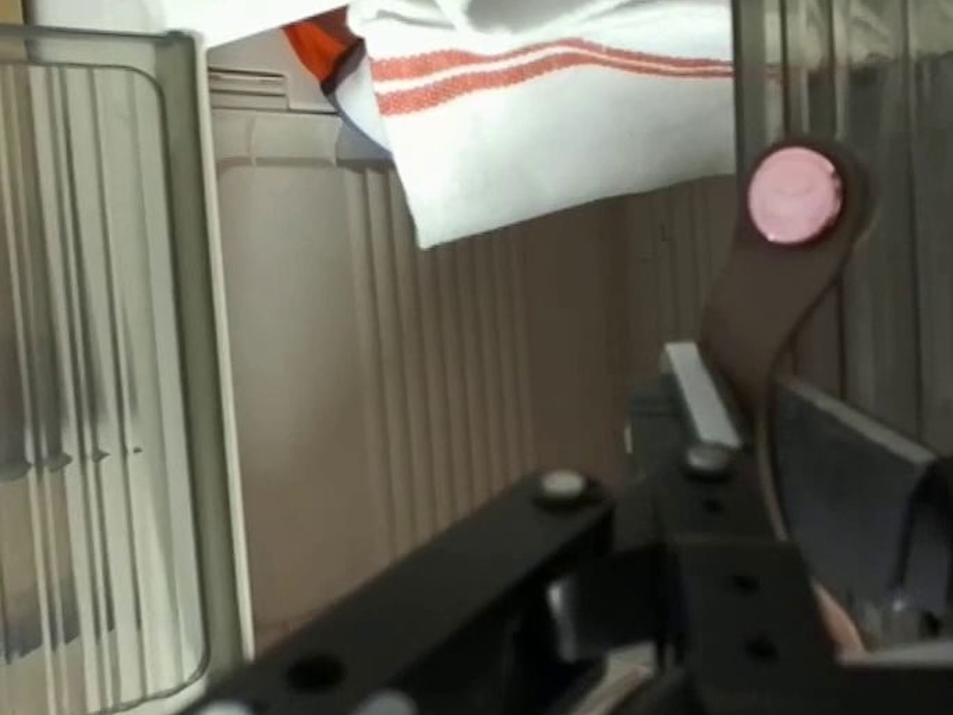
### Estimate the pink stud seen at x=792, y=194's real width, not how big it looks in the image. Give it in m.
0.015 m

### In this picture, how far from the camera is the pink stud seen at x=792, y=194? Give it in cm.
16.2 cm

